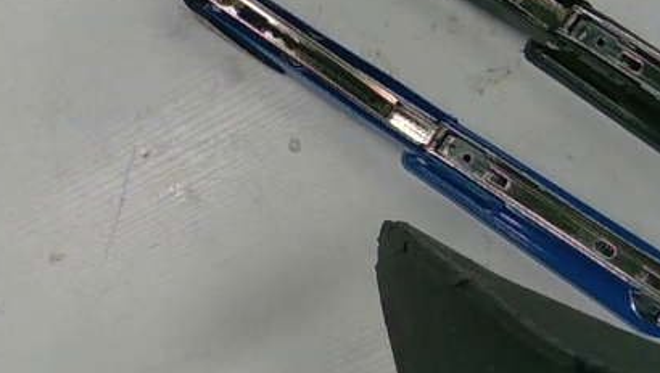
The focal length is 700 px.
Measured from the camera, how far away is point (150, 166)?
0.35 meters

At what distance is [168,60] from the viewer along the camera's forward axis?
1.163 ft

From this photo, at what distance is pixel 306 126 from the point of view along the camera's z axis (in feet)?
1.18

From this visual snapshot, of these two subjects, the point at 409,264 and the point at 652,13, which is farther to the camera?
the point at 652,13

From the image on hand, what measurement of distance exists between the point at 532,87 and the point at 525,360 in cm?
29.7

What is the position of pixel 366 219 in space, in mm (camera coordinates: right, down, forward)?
(16, 16, 361)

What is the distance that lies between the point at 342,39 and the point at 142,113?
0.11 meters

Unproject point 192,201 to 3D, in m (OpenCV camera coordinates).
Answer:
(-0.072, 0.008, 0.354)

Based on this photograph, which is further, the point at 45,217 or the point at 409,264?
the point at 45,217

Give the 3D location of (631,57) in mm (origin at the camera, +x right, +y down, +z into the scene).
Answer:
(134, -60, 344)

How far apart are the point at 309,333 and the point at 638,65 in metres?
0.20

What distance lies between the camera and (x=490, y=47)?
14.41 inches

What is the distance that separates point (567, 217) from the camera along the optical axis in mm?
345

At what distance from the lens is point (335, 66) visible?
33.6 cm

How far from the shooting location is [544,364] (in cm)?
8.5

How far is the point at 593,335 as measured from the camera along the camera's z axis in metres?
0.09

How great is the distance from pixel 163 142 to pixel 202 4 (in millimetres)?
74

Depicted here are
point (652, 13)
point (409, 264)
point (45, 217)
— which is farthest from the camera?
point (652, 13)

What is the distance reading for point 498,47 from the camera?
36.6 cm

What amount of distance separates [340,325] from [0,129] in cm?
20.5

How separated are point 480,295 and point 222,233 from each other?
263 mm

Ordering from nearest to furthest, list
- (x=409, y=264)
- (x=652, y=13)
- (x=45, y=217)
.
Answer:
(x=409, y=264) < (x=45, y=217) < (x=652, y=13)

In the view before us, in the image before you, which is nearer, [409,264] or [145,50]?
[409,264]
